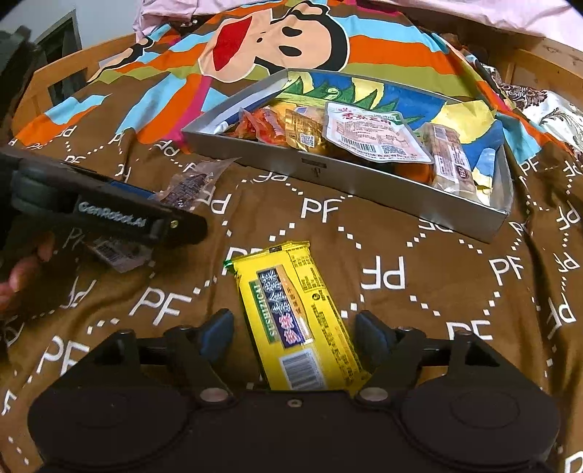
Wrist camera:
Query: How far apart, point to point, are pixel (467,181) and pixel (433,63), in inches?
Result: 16
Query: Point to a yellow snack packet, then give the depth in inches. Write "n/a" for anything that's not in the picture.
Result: (299,316), 6 in
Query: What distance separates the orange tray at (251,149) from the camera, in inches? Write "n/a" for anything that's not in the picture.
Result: n/a
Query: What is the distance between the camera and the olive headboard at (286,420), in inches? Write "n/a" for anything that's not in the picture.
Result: n/a
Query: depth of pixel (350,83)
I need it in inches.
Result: 15
